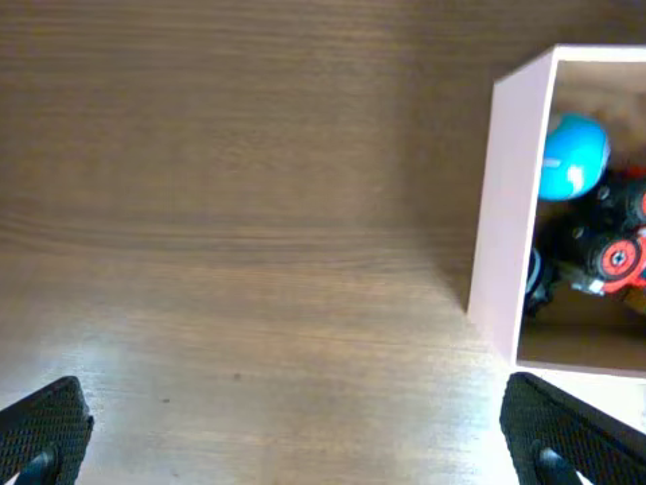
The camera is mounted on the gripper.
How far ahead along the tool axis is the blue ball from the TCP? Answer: 20.7 cm
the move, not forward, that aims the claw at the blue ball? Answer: Right: 17.8 cm, up: 0.8 cm
